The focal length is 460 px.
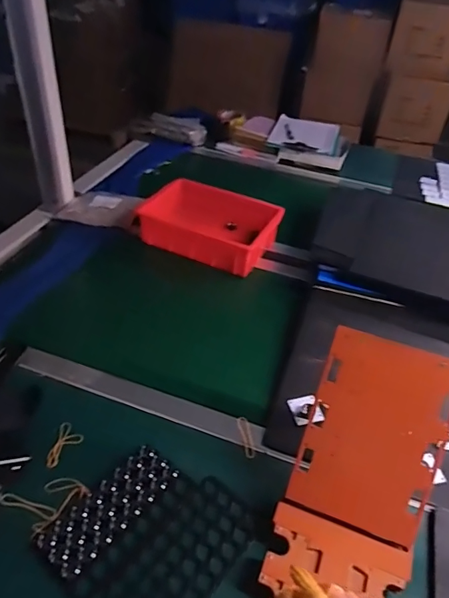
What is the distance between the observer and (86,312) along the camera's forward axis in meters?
1.042

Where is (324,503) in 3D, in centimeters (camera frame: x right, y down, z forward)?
(12.6, 25.6, 57.8)

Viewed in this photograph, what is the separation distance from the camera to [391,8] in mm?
2161

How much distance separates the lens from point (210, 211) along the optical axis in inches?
43.73

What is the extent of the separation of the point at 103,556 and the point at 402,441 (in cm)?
38.6

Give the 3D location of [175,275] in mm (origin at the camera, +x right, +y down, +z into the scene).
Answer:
(-122, -59, 1145)

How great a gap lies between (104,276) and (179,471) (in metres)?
0.563

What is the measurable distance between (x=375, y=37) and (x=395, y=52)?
0.405 ft

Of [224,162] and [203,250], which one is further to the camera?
[224,162]

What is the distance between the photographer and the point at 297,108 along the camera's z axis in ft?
8.494

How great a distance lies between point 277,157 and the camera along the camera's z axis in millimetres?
1402

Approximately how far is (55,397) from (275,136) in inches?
41.85

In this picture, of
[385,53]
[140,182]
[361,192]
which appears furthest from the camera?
[385,53]

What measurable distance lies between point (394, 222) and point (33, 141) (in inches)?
33.45

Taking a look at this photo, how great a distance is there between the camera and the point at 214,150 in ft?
4.721

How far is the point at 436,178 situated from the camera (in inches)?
55.17

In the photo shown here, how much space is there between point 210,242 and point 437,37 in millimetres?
1892

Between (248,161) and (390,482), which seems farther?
(248,161)

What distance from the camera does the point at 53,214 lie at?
1.144 meters

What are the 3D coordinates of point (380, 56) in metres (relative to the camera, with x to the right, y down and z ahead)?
(0.772, -1.205, 2.288)

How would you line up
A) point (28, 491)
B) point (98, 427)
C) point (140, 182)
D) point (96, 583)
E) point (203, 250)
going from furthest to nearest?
1. point (140, 182)
2. point (203, 250)
3. point (98, 427)
4. point (28, 491)
5. point (96, 583)

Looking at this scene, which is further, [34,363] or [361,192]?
[361,192]

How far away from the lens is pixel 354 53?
233.2 cm
